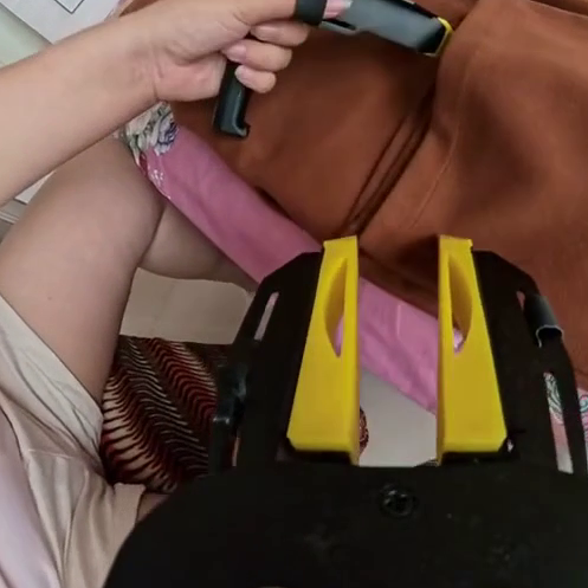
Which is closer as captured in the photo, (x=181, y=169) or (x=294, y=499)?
(x=294, y=499)

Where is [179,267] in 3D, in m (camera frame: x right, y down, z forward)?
(-0.185, -0.036, 0.529)

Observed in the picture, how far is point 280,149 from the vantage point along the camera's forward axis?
21.4 centimetres

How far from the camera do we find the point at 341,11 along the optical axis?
0.131 meters

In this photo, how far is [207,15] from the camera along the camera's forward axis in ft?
0.434

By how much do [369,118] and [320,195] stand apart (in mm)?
57

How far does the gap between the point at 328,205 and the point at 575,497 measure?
0.598ft

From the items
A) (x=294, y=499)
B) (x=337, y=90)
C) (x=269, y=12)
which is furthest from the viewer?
(x=337, y=90)

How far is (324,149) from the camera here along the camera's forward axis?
0.638ft

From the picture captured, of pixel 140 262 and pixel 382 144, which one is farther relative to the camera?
pixel 140 262

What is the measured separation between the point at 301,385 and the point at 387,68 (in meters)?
0.198

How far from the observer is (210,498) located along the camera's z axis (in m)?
0.055

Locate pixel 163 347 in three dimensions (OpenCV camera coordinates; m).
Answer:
(-0.194, 0.080, 0.488)

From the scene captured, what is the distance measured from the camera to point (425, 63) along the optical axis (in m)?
0.160

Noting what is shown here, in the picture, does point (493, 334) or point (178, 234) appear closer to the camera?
point (493, 334)

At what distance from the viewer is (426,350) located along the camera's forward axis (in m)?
0.170

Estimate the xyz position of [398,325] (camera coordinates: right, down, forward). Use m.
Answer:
(0.057, 0.019, 0.178)

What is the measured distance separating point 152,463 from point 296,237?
251 millimetres

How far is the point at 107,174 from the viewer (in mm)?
384

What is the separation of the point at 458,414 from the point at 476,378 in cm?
1.0

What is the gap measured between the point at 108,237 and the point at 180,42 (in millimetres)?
294

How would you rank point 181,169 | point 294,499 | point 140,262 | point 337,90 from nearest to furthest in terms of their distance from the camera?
point 294,499, point 337,90, point 181,169, point 140,262

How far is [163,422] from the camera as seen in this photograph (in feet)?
1.143
